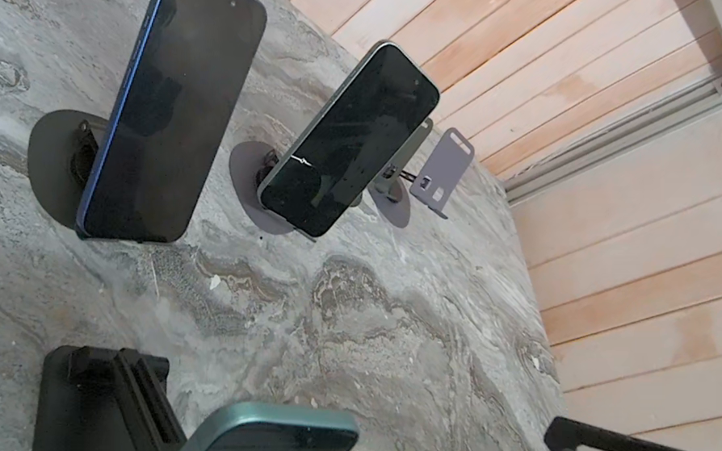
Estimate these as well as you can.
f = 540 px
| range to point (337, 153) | 38.7 cm |
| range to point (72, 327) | 28.0 cm |
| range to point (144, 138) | 27.1 cm |
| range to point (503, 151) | 92.3 cm |
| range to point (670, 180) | 85.6 cm |
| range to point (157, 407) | 25.6 cm |
